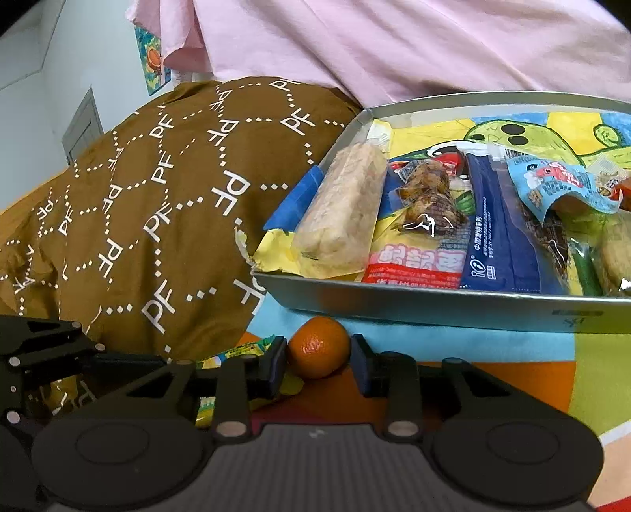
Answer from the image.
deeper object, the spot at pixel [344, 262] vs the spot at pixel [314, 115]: The spot at pixel [314, 115]
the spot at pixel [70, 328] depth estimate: 13.6 cm
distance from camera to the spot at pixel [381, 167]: 21.0 cm
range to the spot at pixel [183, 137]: 25.2 cm
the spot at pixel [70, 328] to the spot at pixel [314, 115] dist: 27.4 cm
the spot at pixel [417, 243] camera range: 15.2 cm
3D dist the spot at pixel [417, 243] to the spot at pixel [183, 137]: 24.7 cm
